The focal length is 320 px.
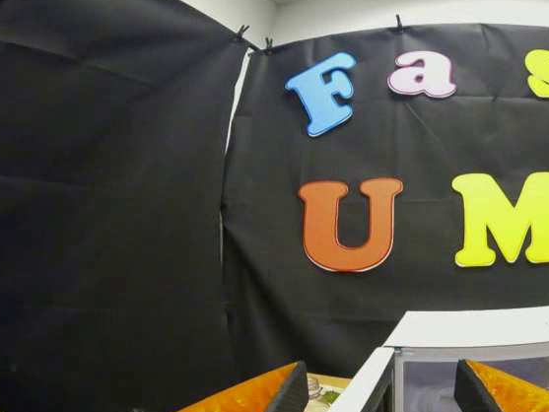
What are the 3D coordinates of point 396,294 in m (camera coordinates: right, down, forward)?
(0.310, 0.266, 0.749)

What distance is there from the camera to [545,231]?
59.5cm

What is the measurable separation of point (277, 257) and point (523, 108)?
2.992ft

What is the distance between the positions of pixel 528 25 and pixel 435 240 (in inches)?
41.09

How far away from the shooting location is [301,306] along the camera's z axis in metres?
0.86

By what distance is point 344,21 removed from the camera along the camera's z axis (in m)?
1.33

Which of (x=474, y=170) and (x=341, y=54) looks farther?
(x=341, y=54)

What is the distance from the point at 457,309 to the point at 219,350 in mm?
722

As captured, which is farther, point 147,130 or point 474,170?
point 147,130

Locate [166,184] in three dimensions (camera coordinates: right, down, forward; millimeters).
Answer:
(-322, -71, 884)

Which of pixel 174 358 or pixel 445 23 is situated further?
pixel 445 23

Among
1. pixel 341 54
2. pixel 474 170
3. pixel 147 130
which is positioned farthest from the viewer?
pixel 341 54

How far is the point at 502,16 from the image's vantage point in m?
0.85

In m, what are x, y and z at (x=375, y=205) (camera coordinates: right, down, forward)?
(0.277, -0.003, 0.841)

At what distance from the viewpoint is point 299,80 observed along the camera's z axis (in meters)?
1.07

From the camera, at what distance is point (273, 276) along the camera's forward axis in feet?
2.98

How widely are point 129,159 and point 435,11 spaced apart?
1396 mm

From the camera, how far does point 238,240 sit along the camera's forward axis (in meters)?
0.96

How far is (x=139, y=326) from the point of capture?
29.55 inches

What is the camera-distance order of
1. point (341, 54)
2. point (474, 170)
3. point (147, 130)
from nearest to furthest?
point (474, 170) < point (147, 130) < point (341, 54)

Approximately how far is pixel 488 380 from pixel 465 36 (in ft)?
3.96

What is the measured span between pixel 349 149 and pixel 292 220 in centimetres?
29.7

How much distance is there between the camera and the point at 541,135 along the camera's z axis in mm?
648
